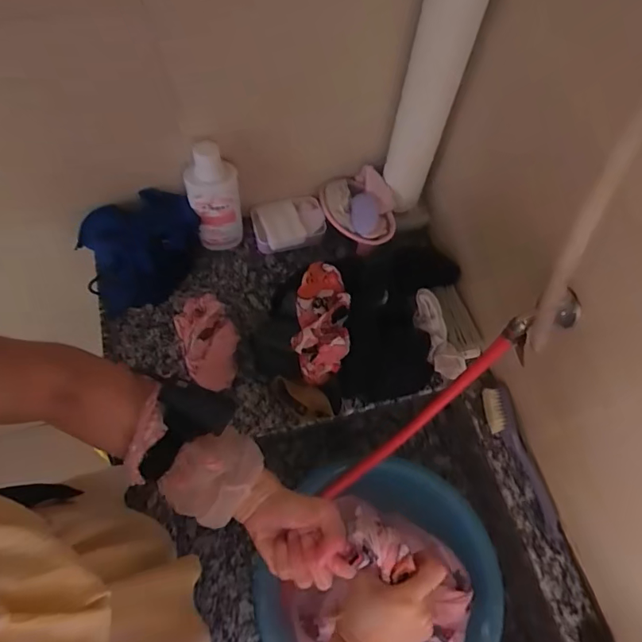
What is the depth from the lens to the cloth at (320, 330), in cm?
69.2
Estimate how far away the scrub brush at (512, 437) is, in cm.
70.6
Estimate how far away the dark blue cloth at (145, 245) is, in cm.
78.2
